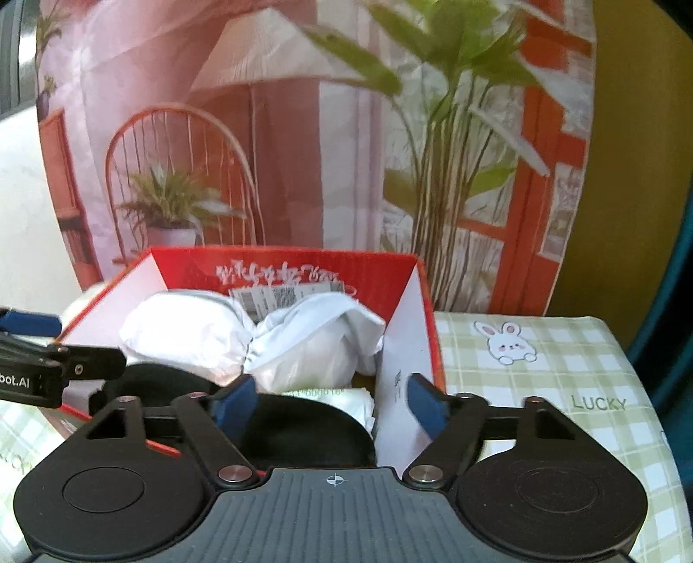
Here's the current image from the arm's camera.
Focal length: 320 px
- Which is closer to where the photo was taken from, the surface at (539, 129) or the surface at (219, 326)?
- The surface at (219, 326)
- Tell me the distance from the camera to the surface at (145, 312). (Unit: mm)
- 261mm
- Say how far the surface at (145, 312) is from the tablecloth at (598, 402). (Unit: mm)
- 506mm
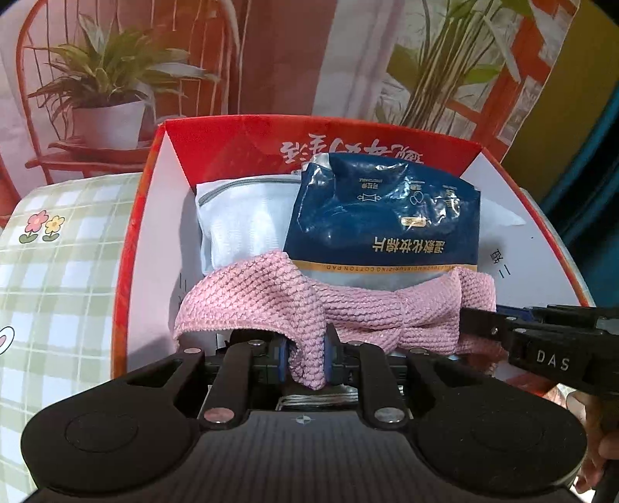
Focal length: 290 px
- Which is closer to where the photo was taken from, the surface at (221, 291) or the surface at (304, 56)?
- The surface at (221, 291)
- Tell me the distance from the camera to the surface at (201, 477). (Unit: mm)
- 40mm
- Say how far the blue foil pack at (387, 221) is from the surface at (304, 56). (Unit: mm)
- 305mm
